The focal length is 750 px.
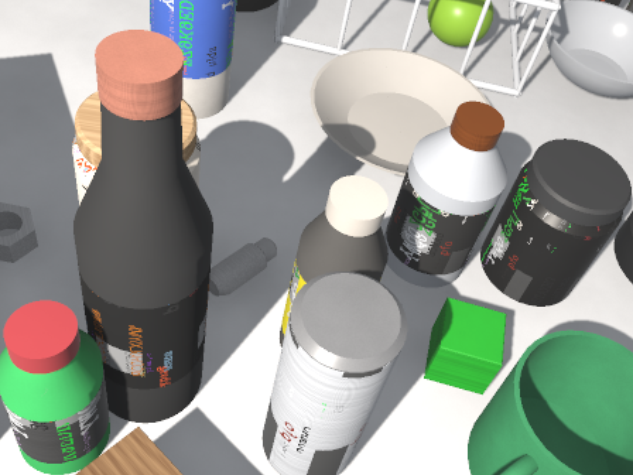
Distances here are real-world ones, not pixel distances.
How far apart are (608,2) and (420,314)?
17.45 inches

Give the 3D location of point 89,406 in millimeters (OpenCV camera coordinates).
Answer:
(-108, 80, 364)

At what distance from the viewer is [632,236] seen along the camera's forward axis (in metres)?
0.54

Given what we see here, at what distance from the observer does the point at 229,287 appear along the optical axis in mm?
475

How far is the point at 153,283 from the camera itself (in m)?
0.32

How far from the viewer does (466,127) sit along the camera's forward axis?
0.43m

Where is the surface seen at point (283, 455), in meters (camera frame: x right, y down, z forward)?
(-0.017, 0.115, 0.397)

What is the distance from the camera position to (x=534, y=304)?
20.14 inches

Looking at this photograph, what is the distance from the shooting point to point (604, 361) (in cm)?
42.1

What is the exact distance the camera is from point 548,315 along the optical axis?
517mm

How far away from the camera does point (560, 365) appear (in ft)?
1.43

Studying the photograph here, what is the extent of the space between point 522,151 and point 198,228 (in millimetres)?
379

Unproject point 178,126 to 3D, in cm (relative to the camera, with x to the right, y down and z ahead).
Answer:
(-5.2, -4.2, 28.9)

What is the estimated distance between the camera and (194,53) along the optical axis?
53.7cm
